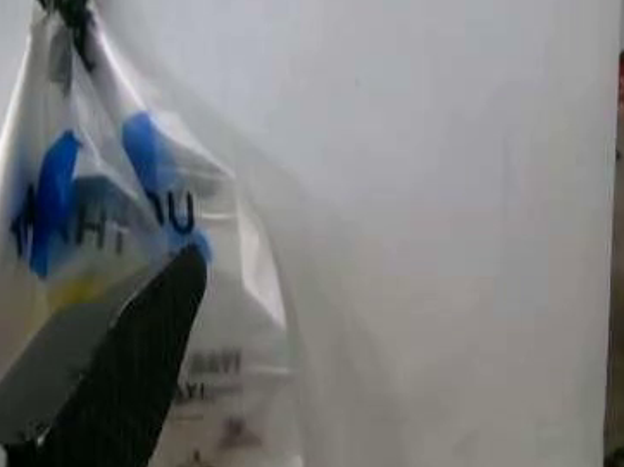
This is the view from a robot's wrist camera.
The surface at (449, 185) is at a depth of 55.5 centimetres.
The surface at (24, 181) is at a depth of 49.9 centimetres.
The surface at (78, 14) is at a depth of 49.3 centimetres.
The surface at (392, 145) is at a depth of 54.5 centimetres.
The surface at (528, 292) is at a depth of 58.4 centimetres.
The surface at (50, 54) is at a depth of 50.3 centimetres.
